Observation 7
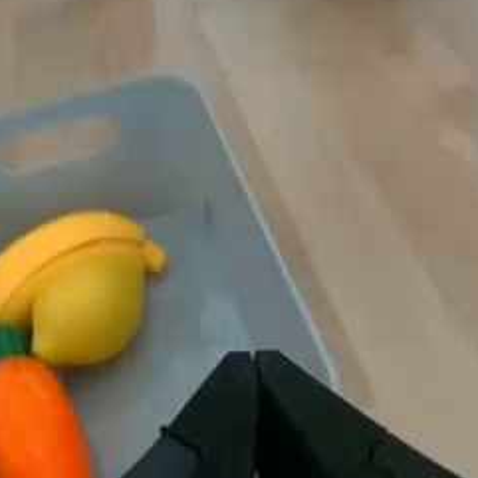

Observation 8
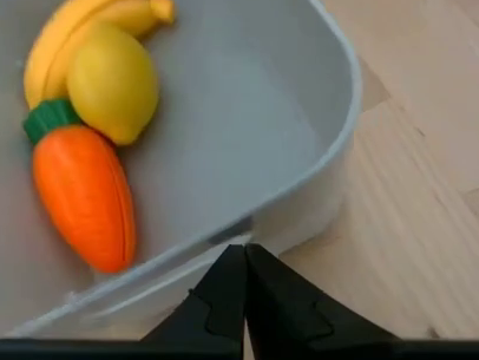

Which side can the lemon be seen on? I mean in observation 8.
Left.
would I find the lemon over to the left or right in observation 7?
Left.
